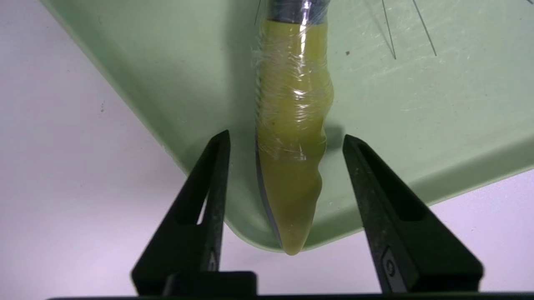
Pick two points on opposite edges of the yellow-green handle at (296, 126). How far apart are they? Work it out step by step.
Actual span: about 2.5 cm
Opposite edges: (256, 125), (323, 127)
Apparent span = sqrt((323 - 256)^2 + (127 - 125)^2) = 67 px
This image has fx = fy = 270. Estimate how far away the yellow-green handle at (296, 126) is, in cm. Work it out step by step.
Distance from the camera = focal length * actual span / apparent span = 270 * 2.5 / 67 = 10.1 cm
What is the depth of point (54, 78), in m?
0.120
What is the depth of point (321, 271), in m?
0.180
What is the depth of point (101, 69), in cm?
11.0
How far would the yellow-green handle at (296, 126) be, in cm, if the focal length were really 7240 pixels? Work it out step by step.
Distance from the camera = focal length * actual span / apparent span = 7240 * 2.5 / 67 = 270.1 cm
